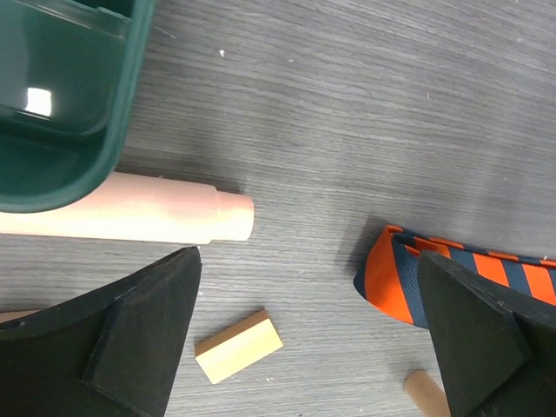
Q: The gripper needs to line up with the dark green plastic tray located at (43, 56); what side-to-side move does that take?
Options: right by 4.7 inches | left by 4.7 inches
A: left by 4.7 inches
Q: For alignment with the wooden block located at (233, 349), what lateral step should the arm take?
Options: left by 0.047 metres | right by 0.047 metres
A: left by 0.047 metres
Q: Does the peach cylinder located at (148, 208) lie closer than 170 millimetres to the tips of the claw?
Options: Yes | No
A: Yes
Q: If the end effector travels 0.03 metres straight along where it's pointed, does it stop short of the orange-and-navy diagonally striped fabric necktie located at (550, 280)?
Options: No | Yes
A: Yes
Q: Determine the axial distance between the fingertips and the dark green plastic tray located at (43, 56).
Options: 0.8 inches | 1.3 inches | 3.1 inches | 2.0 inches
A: 3.1 inches
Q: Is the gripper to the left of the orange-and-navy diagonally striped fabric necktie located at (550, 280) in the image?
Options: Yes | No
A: Yes
